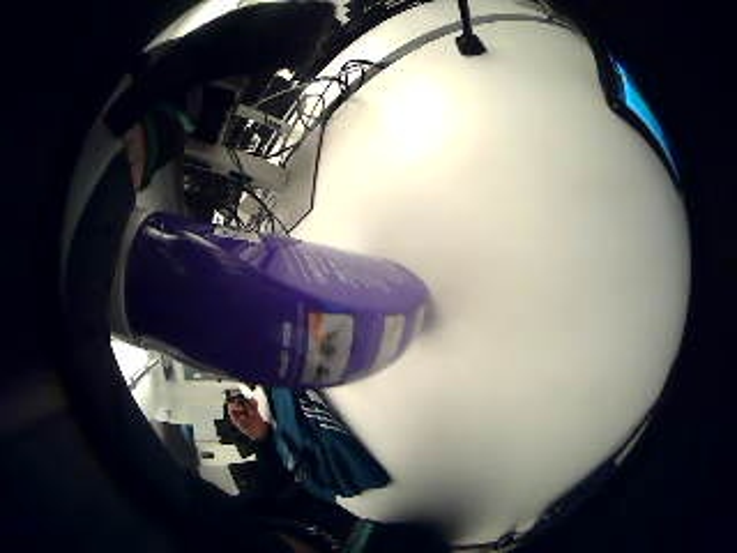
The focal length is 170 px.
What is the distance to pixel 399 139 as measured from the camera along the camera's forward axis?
0.140 meters

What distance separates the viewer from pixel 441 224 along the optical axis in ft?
0.363

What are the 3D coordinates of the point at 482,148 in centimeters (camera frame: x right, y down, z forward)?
(7.4, -8.1, 9.1)

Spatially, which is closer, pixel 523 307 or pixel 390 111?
pixel 523 307

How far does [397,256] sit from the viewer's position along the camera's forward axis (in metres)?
0.132

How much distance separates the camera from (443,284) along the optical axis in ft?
0.349

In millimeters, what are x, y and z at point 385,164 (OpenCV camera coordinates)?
(11, -95, 148)

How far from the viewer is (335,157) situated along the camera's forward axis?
208mm

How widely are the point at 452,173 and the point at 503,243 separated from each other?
0.194 ft

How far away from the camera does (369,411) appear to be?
0.435 ft

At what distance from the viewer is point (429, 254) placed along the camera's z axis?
0.115 metres

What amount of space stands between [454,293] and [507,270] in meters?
0.034

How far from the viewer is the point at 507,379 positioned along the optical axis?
0.071 metres

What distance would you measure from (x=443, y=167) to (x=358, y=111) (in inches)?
7.06

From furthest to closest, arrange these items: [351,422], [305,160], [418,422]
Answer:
[305,160]
[351,422]
[418,422]

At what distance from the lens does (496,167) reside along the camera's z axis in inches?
3.38

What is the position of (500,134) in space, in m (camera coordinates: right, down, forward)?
(0.087, -0.090, 0.081)

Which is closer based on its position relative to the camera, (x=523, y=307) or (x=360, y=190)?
(x=523, y=307)

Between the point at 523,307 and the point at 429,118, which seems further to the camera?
the point at 429,118

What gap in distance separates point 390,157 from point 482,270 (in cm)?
12.7

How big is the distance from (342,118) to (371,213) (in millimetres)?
197

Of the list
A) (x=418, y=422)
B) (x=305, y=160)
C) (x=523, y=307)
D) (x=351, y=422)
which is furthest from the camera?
(x=305, y=160)

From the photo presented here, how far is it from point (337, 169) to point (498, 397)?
0.268m
